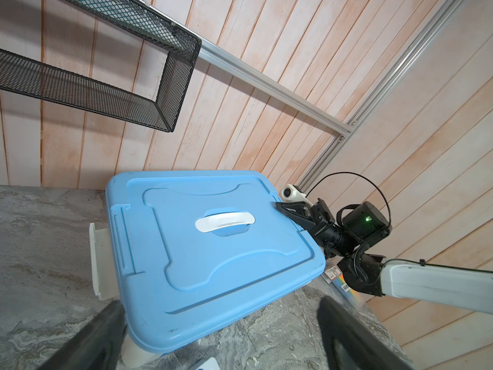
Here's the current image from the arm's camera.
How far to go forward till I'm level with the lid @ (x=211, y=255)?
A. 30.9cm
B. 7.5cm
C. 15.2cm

C

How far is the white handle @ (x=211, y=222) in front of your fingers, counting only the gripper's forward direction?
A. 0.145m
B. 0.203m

B

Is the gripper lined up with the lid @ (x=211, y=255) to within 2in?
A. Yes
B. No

B

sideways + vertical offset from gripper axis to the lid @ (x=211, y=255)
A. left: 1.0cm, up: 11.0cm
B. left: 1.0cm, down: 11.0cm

B

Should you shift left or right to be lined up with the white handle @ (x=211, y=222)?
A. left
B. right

A

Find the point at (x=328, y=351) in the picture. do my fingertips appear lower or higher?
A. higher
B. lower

A

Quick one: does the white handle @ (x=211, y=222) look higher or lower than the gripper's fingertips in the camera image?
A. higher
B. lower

A

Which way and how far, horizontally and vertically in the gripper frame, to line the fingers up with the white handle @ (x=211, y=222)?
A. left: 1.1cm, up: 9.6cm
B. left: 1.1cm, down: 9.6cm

B

